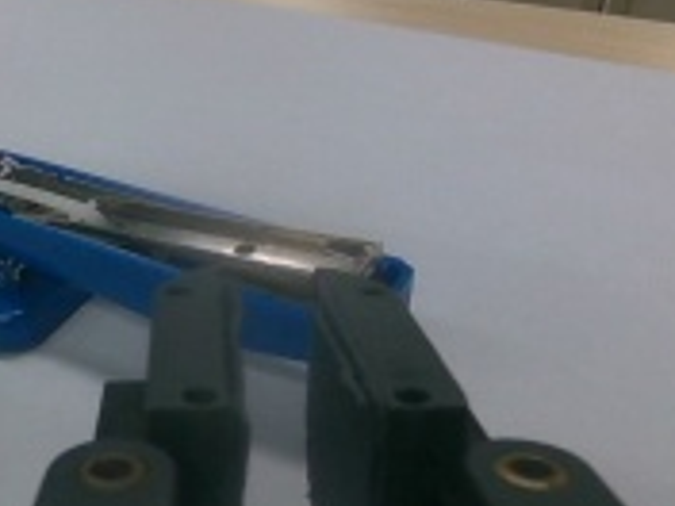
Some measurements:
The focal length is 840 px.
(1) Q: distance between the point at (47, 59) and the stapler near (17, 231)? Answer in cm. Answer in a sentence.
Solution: The straight-line distance between the point at (47, 59) and the stapler near (17, 231) is 16.5 centimetres.
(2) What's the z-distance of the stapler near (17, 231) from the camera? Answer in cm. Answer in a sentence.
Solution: From the viewpoint of this photo, the stapler near (17, 231) is 18.3 centimetres away.
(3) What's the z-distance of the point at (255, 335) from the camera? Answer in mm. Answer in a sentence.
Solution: The distance between the lens and the point at (255, 335) is 164 millimetres.
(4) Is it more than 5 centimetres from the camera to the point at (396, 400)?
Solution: Yep.
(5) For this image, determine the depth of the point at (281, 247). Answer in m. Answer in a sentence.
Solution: The distance from the camera to the point at (281, 247) is 0.165 metres.
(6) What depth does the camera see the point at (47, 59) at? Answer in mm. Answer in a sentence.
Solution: The depth of the point at (47, 59) is 324 millimetres.
